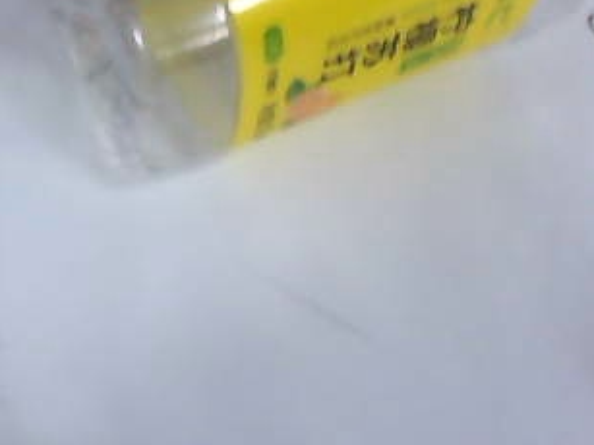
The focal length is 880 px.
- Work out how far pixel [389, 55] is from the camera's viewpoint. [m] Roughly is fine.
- 0.20 m
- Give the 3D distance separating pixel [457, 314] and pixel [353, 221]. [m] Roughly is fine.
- 0.03 m
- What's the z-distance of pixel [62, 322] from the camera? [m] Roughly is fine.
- 0.19 m
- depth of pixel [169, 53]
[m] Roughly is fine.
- 0.17 m
